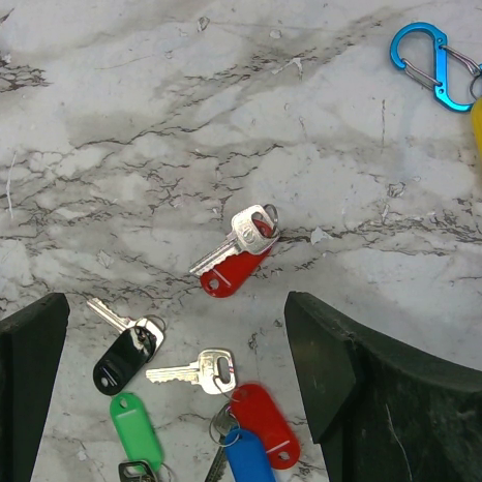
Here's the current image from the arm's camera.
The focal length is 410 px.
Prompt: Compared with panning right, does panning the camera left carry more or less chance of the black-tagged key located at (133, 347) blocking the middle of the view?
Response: more

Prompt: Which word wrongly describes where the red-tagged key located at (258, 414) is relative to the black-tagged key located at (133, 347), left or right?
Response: left

